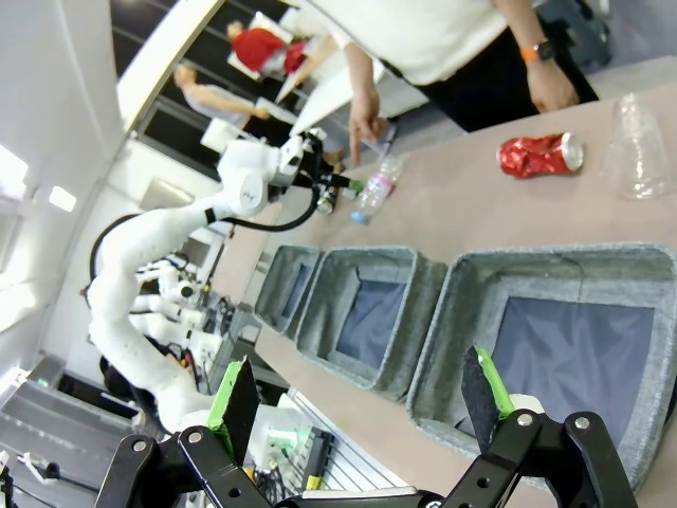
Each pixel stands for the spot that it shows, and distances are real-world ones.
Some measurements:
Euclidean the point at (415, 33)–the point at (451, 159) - 25.6 centimetres
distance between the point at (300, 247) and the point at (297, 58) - 289.6 centimetres
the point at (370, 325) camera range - 70.3 centimetres
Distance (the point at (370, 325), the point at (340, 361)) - 9.7 centimetres
